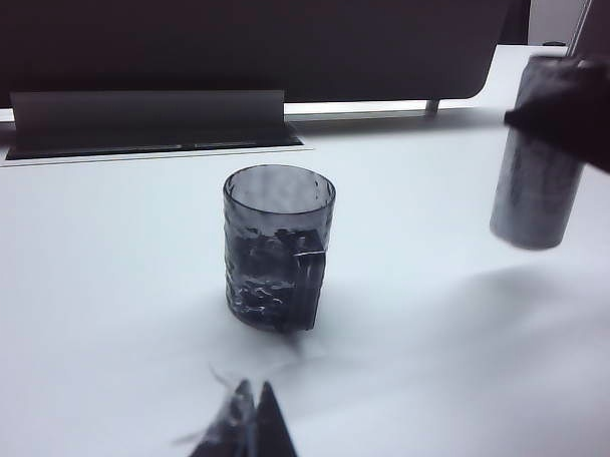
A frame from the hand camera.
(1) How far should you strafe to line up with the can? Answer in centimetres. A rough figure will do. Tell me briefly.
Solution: Roughly 18 cm to the right for the can.
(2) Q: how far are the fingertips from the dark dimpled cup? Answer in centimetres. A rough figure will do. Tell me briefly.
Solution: The gap is 19 cm.
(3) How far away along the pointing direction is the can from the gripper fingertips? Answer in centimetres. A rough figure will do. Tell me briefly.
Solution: Close to 25 cm.
